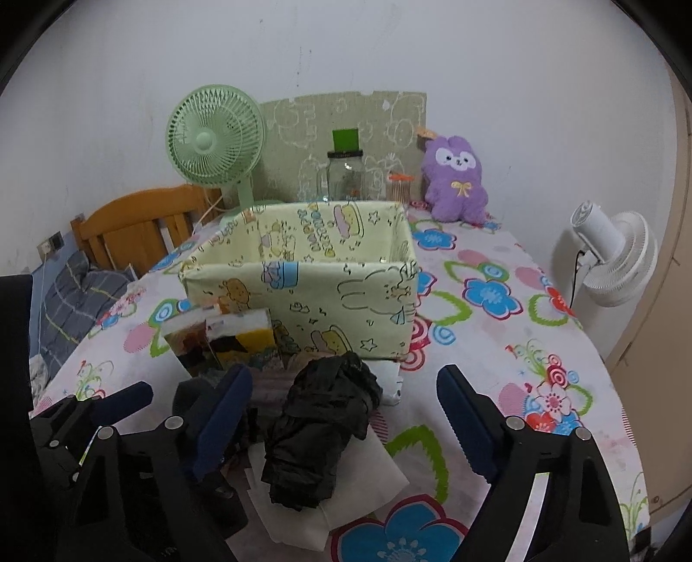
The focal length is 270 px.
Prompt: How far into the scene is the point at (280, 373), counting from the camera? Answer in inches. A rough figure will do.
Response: 8in

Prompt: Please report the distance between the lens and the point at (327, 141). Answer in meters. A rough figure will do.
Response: 0.57m

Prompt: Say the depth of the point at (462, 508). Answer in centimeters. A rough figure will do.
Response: 12cm

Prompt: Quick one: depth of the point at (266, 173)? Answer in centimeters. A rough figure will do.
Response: 63cm

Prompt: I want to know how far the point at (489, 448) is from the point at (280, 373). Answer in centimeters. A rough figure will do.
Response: 16cm

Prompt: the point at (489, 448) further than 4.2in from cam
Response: nope

